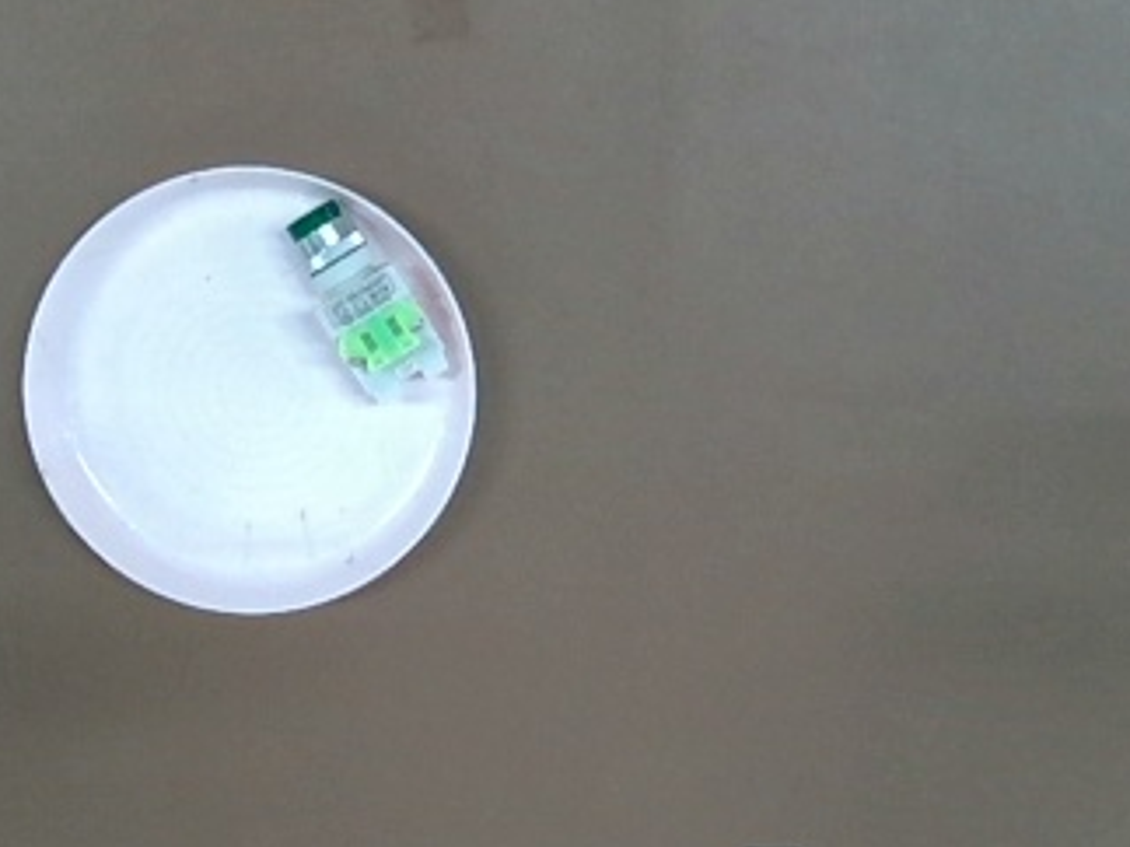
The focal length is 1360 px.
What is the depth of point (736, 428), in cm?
57.9
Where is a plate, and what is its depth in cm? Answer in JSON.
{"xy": [208, 442], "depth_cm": 57.3}
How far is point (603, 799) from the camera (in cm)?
59.7
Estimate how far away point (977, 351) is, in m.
0.578
